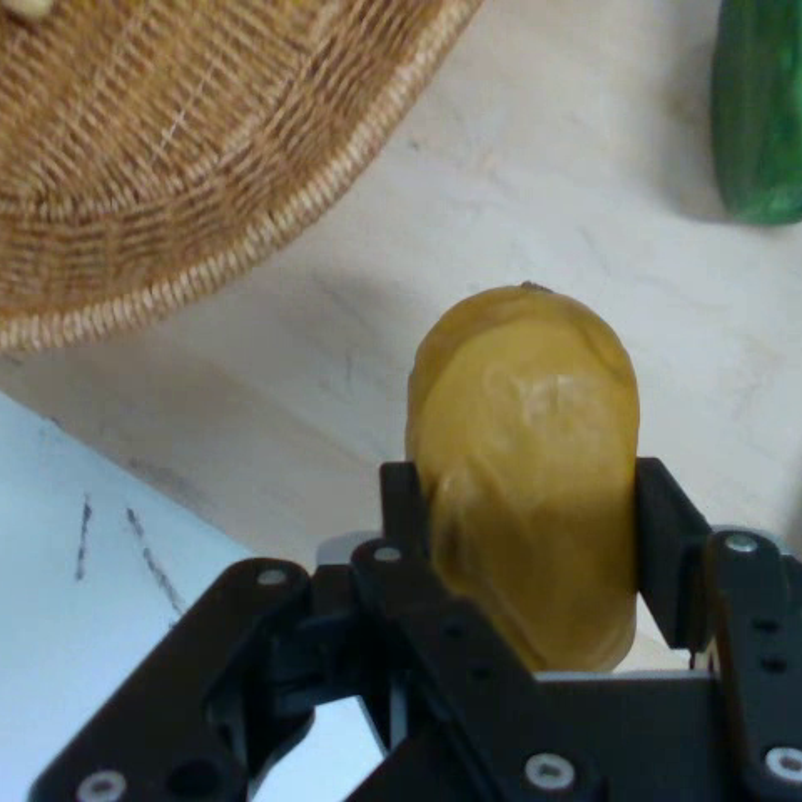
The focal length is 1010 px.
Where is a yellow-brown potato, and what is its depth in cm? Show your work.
Position in the image: (523, 385)
Edges: (421, 475), (633, 479)
Apparent size = √((633 − 421)² + (479 − 475)²) = 212 px
Actual size ≈ 3.9 cm
Depth = focal length × actual size / apparent size = 1010 × 3.9 / 212 = 18.6 cm
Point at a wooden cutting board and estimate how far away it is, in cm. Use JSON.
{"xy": [550, 166], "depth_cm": 32.2}
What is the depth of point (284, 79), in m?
0.320
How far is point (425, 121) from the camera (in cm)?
32.5
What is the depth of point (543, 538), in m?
0.181
